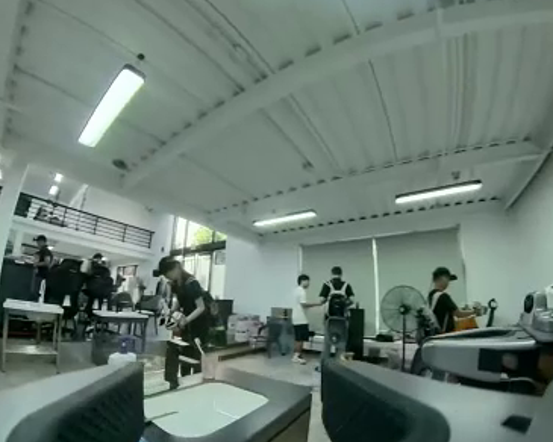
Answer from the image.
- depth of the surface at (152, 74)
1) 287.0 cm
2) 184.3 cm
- 2
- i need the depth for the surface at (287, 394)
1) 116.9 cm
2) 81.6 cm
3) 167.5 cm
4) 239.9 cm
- 2
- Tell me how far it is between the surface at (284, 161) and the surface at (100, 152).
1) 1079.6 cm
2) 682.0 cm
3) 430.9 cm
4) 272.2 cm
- 4
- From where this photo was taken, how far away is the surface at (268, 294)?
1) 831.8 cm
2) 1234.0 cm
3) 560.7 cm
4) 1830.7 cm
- 3
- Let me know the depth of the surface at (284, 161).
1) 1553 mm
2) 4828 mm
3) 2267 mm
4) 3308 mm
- 4
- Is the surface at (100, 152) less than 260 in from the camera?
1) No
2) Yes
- 2
